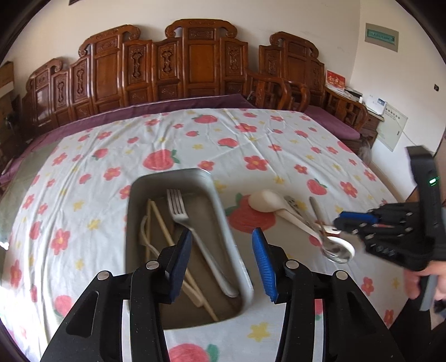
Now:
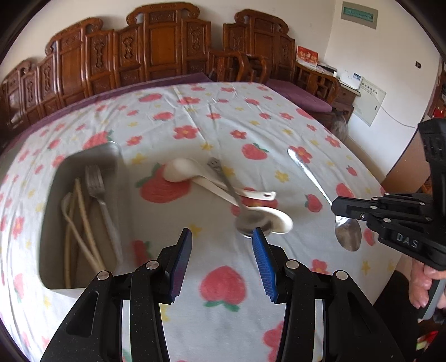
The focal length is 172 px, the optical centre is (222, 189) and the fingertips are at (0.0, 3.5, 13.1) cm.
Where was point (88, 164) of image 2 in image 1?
[169, 188]
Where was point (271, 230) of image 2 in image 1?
[340, 257]
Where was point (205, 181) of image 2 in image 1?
[288, 214]
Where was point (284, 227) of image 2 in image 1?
[349, 254]
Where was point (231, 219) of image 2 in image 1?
[312, 248]
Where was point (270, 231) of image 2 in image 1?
[339, 257]
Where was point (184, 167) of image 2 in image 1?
[273, 200]
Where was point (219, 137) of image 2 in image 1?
[286, 171]
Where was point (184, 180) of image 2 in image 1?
[271, 211]
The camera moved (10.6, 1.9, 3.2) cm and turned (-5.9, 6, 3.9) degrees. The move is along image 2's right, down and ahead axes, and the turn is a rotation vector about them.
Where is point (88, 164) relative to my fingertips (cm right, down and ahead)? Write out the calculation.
In image 1: (169, 188)
Lens distortion: too large to triangulate
Depth ~ 22.1 cm
Right of the camera ~ -22.5 cm
Down from the camera ~ -4.2 cm
Offset = (right, down, depth) - fingertips = (-22.5, -4.2, 22.1) - (0.0, 3.5, 13.1) = (-22.5, -7.7, 9.0) cm
Between the fingers? no
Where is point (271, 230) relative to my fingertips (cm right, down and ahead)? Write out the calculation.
In image 1: (340, 257)
Lens distortion: too large to triangulate
Depth ~ 20.2 cm
Right of the camera ~ 6.0 cm
Down from the camera ~ 5.1 cm
Offset = (right, down, depth) - fingertips = (6.0, 5.1, 20.2) - (0.0, 3.5, 13.1) = (6.0, 1.6, 7.1) cm
Between the fingers? no
